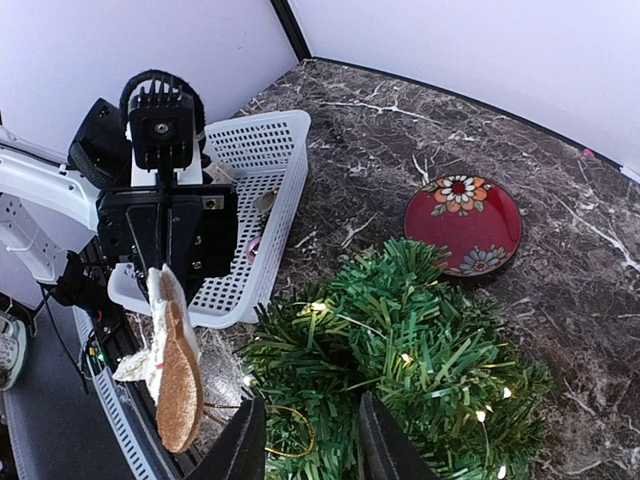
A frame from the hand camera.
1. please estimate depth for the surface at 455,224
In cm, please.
roughly 42.4 cm
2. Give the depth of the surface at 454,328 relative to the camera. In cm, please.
roughly 14.5 cm
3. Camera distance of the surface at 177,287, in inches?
roughly 6.5 in
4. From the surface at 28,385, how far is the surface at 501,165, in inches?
roughly 41.1 in
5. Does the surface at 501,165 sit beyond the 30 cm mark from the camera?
yes
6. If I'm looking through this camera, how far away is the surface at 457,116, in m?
roughly 0.532 m
